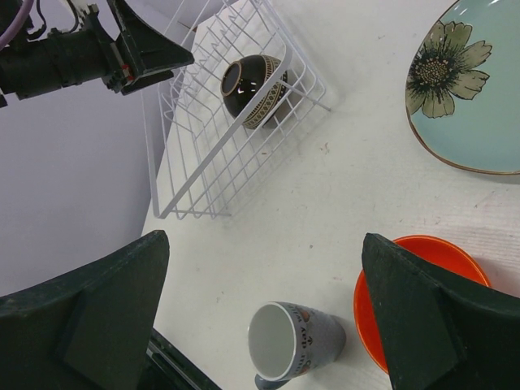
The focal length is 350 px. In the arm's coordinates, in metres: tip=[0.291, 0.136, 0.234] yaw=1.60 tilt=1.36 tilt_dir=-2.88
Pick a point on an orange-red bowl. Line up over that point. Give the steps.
Orange-red bowl: pixel (431, 248)
Going straight down, the gripper lands at: (470, 286)
Error right in the picture ≈ -0.007 m
Error up in the picture ≈ 0.026 m
Picture right, in the arm's axes = (cos(yaw), sin(yaw)) = (cos(1.60), sin(1.60)) = (-0.029, 1.000)
Picture up, in the arm's axes = (-sin(yaw), cos(yaw)) = (-1.000, -0.029)
Move = error right × picture right + error up × picture up = -0.007 × (-0.029, 1.000) + 0.026 × (-1.000, -0.029) = (-0.026, -0.008) m
Goal = tip + move = (0.291, 0.136) + (-0.026, -0.008) = (0.265, 0.128) m
Distance to move = √((-0.026)² + (-0.008)²) = 0.027 m
Already lined up (within 0.02 m)? 0.027 ≥ 0.02, so no
